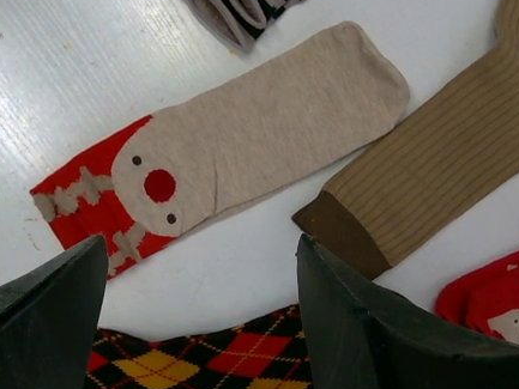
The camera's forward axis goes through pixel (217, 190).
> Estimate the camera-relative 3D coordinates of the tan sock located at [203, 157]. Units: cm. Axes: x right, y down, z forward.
[-0.9, -2.1, 30.9]
